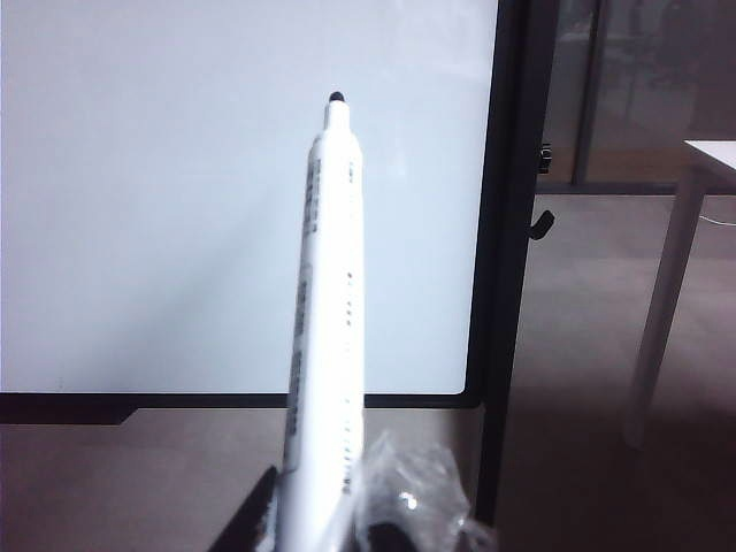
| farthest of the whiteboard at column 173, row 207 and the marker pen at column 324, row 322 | The whiteboard |
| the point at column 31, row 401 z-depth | 493mm |
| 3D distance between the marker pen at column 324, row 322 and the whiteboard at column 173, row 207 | 348mm |
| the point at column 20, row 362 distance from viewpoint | 482mm |
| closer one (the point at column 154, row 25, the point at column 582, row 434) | The point at column 154, row 25 |
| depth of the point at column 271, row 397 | 500mm |
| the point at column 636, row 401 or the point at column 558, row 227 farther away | The point at column 558, row 227 |
